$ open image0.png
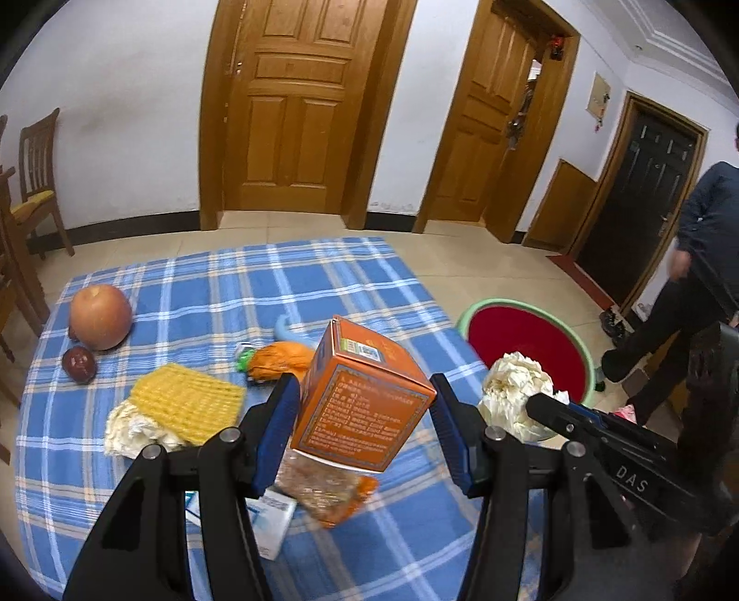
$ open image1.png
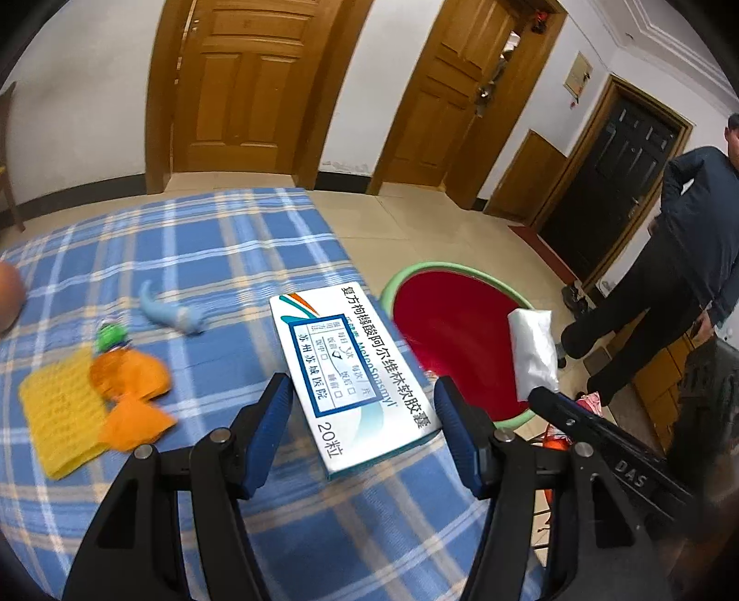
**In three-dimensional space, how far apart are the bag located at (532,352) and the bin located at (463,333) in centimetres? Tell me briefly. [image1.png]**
29.3 centimetres

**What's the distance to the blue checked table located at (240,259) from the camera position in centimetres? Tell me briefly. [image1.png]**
Somewhere near 25.5 centimetres.

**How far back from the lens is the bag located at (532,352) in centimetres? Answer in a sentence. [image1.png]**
I'd estimate 18.1 centimetres.

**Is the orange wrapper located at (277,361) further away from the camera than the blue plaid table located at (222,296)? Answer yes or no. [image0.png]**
No.

